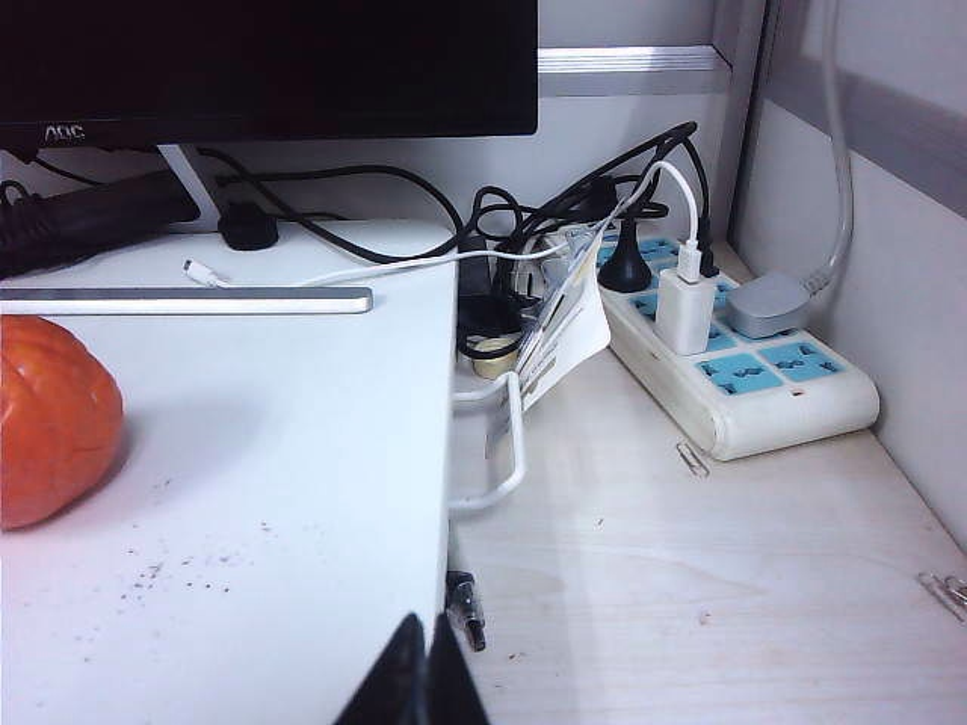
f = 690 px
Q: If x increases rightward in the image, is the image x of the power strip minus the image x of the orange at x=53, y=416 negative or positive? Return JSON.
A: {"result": "positive"}
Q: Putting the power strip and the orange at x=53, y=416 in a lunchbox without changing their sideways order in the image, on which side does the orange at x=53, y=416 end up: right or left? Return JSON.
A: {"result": "left"}
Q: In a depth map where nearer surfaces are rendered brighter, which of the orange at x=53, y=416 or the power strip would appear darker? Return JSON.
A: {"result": "the power strip"}
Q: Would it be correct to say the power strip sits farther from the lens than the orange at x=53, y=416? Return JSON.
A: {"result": "yes"}
